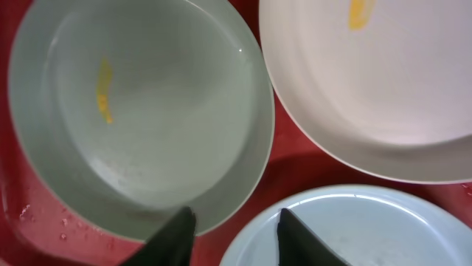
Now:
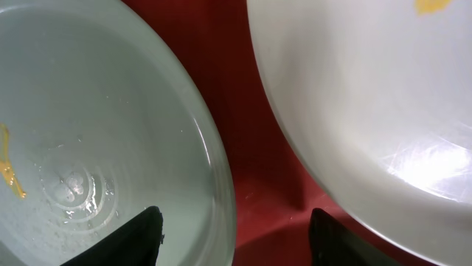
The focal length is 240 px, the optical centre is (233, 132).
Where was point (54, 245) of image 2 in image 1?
[113, 175]
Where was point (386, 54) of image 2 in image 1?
[335, 49]
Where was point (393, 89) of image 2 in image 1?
[339, 70]
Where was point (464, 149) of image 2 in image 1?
[378, 106]
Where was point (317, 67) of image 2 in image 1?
[295, 54]
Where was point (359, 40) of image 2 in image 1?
[319, 40]
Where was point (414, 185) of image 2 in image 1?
[351, 128]
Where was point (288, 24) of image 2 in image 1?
[280, 29]
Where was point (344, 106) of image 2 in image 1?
[311, 78]
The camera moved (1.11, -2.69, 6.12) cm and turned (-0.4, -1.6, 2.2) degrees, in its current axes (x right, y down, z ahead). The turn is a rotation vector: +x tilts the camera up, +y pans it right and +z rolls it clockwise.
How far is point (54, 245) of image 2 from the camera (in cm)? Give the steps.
Match in image 1: (113, 175)
Lens distortion: small
Without the rotation = (113, 175) rotated by (0.4, 1.6, -2.2) degrees = (123, 177)
Shift in x = 123 - 54 = 69 px
Pixels from centre = 123 - 233 = -110 px
Depth = (focal length × move right - pixels from centre × move ahead) / shift = (240 × 1.11 - (-110) × 6.12) / 69 = (266.4 - (-673.2)) / 69 = 939.6 / 69 = 13.6 cm
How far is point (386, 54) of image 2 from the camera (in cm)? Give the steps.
Match in image 1: (335, 49)
Lens distortion: small
Without the rotation = (335, 49) rotated by (0.4, 1.6, -2.2) degrees = (340, 42)
Shift in x = 340 - 386 = -46 px
Pixels from centre = 340 - 233 = 107 px
Depth = (focal length × move right - pixels from centre × move ahead) / shift = (240 × 1.11 - 107 × 6.12) / (-46) = (266.4 - 654.84) / (-46) = -388.44 / (-46) = 8.4 cm
